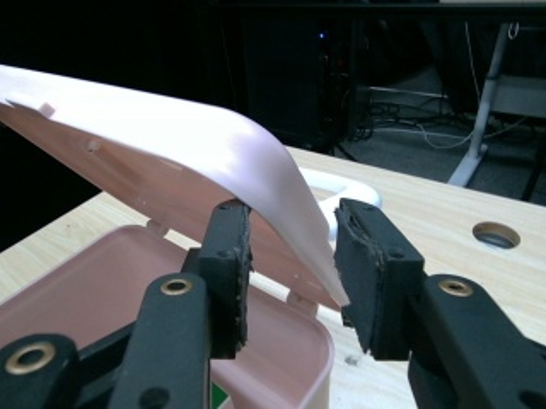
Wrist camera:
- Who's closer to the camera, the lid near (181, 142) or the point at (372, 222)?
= point at (372, 222)
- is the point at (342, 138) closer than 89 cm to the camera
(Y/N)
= N.
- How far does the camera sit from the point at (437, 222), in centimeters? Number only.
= 48
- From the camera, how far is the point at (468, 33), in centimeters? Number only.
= 166
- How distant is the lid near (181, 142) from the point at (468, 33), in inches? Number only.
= 76
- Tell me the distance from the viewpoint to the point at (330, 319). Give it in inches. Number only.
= 15
